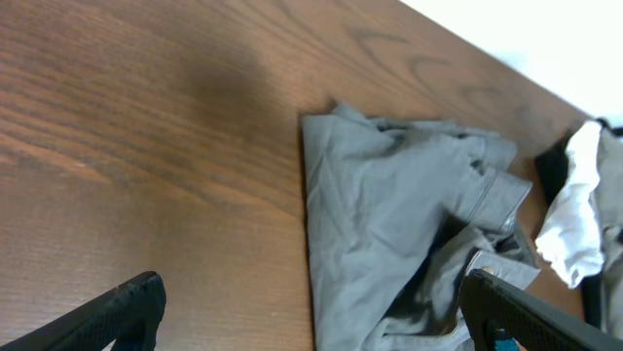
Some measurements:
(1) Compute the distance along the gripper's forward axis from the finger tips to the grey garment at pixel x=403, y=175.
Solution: That'd be 21.9 cm.
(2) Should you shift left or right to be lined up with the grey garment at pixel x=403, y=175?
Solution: For the grey garment at pixel x=403, y=175, it's right.
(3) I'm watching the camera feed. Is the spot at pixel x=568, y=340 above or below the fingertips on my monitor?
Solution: The spot at pixel x=568, y=340 appears below the fingertips in the image.
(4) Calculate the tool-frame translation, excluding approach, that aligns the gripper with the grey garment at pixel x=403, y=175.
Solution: It's 9.1 cm right and 6.9 cm down.
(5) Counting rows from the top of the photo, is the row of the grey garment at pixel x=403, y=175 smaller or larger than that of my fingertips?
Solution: The row number is smaller for the grey garment at pixel x=403, y=175.
